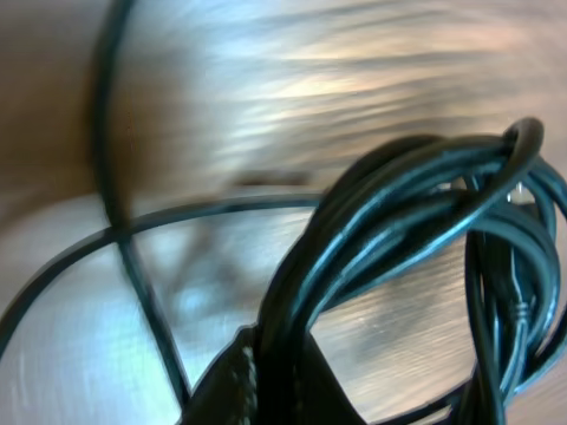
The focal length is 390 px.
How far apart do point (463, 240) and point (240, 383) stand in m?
0.13

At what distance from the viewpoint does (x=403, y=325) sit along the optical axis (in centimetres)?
16.9

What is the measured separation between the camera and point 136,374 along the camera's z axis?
5.05 inches

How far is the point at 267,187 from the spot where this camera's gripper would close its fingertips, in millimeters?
49

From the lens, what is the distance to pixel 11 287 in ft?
0.34

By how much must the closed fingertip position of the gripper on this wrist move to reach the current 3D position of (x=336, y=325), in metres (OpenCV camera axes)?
(0.022, 0.011, 0.058)

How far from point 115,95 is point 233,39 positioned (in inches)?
1.33

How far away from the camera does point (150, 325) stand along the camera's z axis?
0.12 meters

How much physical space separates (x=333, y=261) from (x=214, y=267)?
52mm

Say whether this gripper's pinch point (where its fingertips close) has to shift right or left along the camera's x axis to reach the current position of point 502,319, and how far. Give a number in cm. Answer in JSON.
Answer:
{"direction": "right", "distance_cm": 7.1}

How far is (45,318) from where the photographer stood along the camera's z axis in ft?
0.36

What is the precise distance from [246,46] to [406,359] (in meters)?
0.15

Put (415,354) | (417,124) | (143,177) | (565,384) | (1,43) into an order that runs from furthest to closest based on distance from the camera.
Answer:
(565,384) → (415,354) → (417,124) → (143,177) → (1,43)

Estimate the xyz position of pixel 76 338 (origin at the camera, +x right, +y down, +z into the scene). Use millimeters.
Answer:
(-63, 38, 116)

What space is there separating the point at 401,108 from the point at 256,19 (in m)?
0.06

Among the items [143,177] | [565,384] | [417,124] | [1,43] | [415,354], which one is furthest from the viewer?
[565,384]

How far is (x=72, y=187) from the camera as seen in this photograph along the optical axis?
0.329ft

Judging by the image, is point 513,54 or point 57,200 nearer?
point 57,200

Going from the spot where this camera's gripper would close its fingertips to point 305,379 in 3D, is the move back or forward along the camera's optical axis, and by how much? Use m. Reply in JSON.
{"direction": "back", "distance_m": 0.027}

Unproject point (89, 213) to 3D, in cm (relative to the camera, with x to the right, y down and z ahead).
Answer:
(-5.3, 0.0, 10.4)

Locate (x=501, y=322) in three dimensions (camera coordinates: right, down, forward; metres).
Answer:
(0.069, 0.035, 0.121)

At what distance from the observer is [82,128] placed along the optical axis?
9.6cm

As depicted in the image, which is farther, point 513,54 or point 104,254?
point 513,54

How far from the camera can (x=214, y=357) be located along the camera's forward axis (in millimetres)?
138

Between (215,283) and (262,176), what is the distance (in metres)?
0.04

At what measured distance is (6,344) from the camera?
4.29 inches

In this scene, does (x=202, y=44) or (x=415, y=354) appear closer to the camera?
(x=202, y=44)
